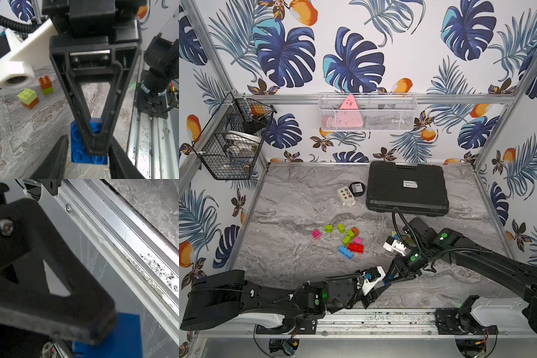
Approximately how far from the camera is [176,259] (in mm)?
217

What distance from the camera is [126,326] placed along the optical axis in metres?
0.091

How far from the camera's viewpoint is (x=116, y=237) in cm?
28.3

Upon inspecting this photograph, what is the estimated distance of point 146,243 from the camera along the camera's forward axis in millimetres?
243

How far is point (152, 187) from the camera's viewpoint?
20.8cm

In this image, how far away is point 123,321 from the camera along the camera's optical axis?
93 mm

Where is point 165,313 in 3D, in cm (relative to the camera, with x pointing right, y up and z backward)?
(8.2, -4.3, -25.8)

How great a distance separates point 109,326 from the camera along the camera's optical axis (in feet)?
0.288

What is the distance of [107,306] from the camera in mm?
88

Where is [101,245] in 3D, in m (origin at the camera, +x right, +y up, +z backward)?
(0.015, 0.030, -0.311)

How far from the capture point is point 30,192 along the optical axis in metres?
0.437

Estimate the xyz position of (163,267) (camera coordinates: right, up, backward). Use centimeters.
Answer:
(7.4, 0.2, -23.6)
